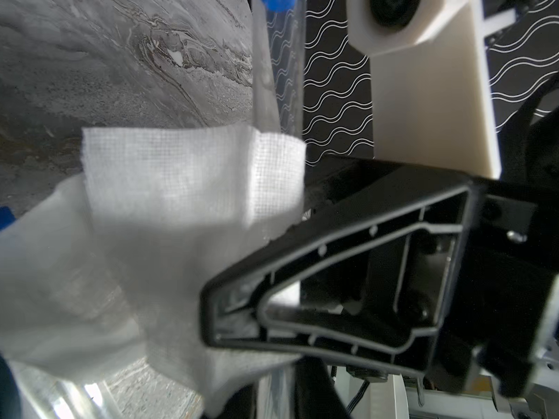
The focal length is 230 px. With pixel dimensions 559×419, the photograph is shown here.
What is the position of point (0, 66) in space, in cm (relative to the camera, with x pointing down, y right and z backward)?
(-8.3, -17.4, -14.1)

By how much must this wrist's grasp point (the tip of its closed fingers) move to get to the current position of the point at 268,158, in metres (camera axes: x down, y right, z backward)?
(-0.060, -0.003, 0.032)

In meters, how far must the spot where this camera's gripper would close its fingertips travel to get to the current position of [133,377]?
0.152

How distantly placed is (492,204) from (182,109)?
11.13 inches

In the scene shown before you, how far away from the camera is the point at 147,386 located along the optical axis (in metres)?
0.186

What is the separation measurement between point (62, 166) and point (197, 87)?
0.606 ft

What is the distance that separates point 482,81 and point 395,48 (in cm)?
3.2

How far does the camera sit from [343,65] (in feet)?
1.663

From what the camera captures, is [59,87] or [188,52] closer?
[59,87]

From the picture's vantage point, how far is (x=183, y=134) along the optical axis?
0.065m

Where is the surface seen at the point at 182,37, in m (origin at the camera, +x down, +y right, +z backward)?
(-0.204, -0.123, -0.287)

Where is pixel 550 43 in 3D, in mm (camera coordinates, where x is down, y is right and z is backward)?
(-256, 446, -376)

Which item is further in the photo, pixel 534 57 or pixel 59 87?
pixel 534 57

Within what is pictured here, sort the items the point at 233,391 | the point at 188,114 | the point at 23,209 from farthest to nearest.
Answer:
the point at 188,114 → the point at 23,209 → the point at 233,391

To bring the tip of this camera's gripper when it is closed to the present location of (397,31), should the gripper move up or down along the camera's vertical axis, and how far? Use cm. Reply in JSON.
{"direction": "up", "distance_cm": 10.6}

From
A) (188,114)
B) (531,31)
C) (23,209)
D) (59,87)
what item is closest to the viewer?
(23,209)

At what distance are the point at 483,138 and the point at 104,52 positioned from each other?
0.902 ft

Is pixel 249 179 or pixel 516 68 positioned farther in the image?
pixel 516 68

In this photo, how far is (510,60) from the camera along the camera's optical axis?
0.401 m

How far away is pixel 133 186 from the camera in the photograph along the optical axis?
0.219 feet

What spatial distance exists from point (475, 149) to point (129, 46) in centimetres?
28.6

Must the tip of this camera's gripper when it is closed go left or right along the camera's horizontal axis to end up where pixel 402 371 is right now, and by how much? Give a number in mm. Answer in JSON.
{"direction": "right", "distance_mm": 45}

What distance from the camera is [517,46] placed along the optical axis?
0.392 m

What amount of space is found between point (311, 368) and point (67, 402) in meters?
0.170

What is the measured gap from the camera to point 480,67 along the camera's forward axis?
8.0cm

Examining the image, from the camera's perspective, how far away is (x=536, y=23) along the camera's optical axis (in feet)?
1.228

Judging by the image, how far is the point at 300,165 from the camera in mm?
72
